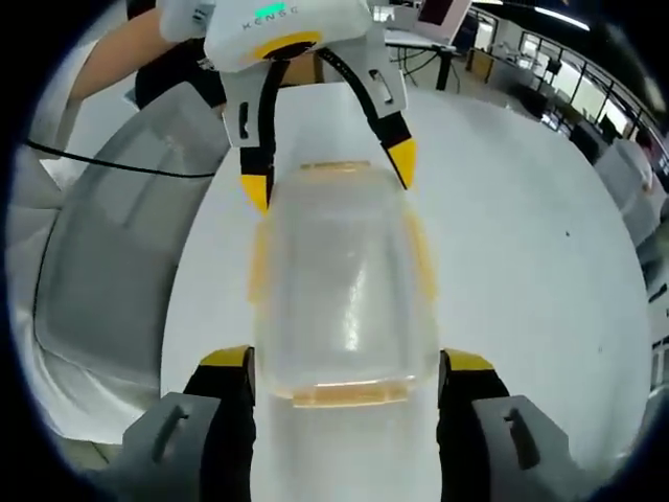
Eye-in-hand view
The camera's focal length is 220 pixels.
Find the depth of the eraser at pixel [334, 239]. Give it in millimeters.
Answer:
This photo doesn't show any eraser.
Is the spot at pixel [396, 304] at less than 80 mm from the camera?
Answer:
Nope
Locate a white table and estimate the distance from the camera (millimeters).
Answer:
[512, 230], 238 mm
